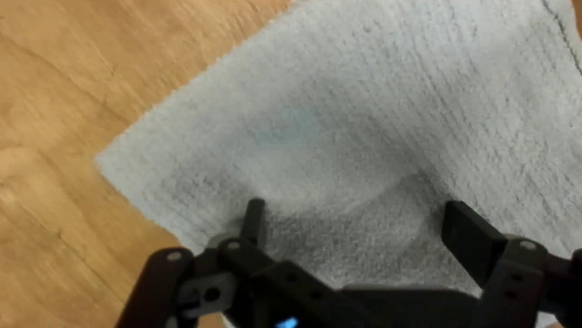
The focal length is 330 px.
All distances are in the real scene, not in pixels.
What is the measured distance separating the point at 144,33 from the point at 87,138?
5.5 cm

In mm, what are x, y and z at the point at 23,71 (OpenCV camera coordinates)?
(-119, -42, 148)

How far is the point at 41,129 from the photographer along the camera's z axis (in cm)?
15.3

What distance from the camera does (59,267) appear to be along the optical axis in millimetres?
166

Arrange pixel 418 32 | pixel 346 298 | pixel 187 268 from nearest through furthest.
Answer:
pixel 346 298 < pixel 187 268 < pixel 418 32

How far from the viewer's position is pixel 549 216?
17.0 cm

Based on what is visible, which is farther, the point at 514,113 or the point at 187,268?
the point at 514,113

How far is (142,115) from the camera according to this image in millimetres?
155

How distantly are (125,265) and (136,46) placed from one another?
0.11m

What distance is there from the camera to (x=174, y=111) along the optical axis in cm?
15.4

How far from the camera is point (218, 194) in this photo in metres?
0.16

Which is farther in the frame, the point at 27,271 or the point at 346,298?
the point at 27,271

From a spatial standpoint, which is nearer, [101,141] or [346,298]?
[346,298]

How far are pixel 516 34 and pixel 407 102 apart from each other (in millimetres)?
58

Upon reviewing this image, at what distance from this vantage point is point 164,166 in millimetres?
157

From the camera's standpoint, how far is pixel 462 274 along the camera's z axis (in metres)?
0.17

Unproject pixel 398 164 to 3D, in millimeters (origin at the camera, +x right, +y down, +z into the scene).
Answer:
(51, -1, 161)

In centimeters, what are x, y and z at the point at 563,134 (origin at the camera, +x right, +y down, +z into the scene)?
(13.1, -1.5, 16.2)

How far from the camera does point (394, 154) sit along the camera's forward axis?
0.523 feet

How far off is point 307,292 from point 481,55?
0.447ft

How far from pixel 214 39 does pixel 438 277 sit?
0.16 metres

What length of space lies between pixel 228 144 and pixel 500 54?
13.2 cm

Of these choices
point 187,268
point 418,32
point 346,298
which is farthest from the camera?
point 418,32
